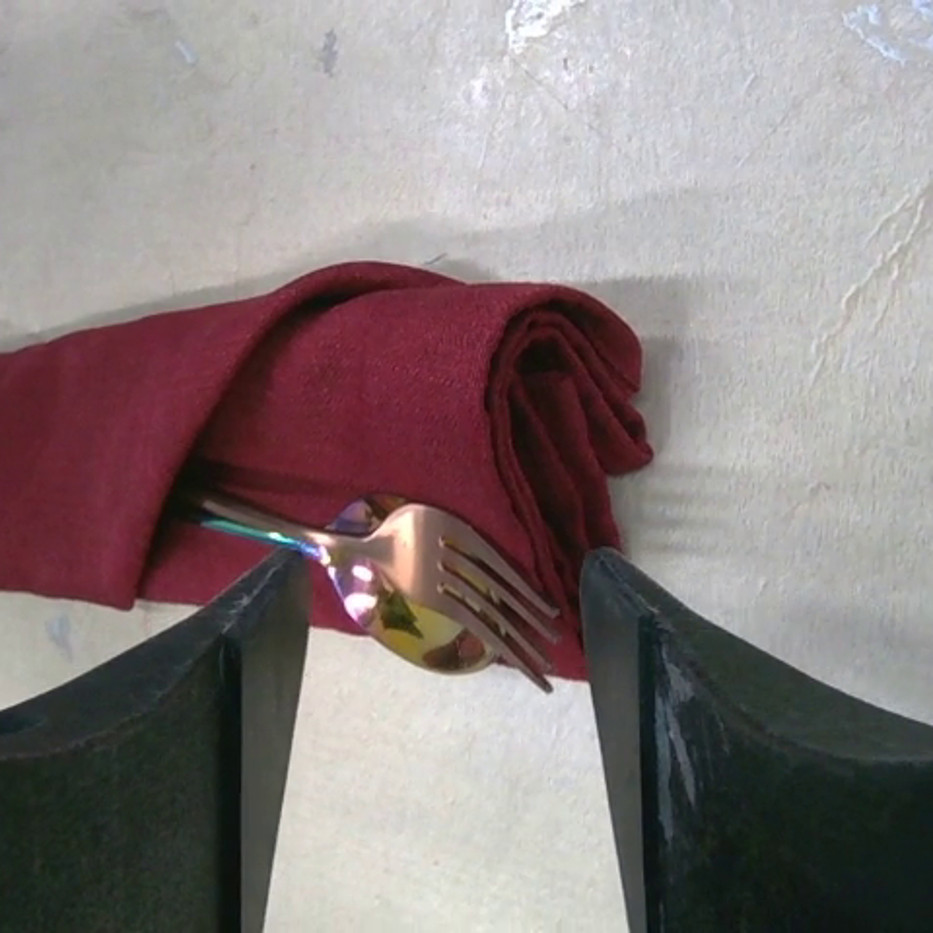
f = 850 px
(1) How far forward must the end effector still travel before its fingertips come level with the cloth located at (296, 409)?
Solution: 2.4 inches
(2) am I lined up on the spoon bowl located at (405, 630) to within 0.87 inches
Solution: No
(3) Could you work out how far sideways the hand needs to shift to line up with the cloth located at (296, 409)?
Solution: Left 1.4 inches
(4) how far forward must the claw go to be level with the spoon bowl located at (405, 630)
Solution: 0.5 inches
